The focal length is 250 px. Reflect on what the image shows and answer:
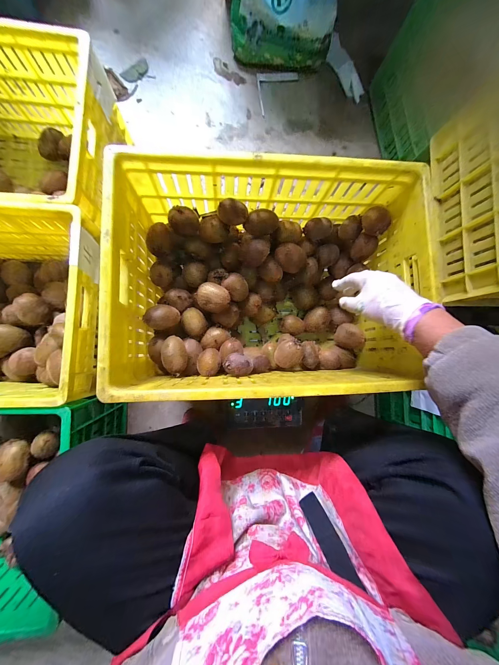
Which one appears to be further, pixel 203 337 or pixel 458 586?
pixel 203 337

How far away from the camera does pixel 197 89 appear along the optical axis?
2.533ft

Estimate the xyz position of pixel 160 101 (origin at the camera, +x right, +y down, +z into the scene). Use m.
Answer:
(-0.270, -0.705, 0.748)

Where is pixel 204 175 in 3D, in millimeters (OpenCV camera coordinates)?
(-70, -246, 385)

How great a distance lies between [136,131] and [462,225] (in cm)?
86.8

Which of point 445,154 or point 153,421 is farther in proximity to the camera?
point 153,421

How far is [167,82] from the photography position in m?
0.766

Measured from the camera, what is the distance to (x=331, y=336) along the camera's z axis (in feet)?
1.971

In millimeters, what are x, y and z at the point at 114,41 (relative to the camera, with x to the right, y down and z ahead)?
(-421, -910, 769)

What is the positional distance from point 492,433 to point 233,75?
110.3cm

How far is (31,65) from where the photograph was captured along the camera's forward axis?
0.526m

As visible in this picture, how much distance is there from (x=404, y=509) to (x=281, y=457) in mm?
312

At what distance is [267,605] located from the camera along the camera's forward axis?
0.214 m

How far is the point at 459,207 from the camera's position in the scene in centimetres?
45.5

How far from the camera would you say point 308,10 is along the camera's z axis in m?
0.666

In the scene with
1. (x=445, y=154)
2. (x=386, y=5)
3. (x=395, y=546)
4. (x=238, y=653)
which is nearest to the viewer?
(x=238, y=653)

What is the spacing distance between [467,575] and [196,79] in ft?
4.053

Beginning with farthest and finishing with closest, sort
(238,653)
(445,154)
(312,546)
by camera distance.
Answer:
(445,154) → (312,546) → (238,653)

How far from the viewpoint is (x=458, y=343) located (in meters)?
0.267

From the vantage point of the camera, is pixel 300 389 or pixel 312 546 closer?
pixel 300 389

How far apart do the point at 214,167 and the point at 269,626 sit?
0.521 metres

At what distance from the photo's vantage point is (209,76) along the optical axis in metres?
0.781

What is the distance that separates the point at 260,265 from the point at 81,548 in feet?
1.589
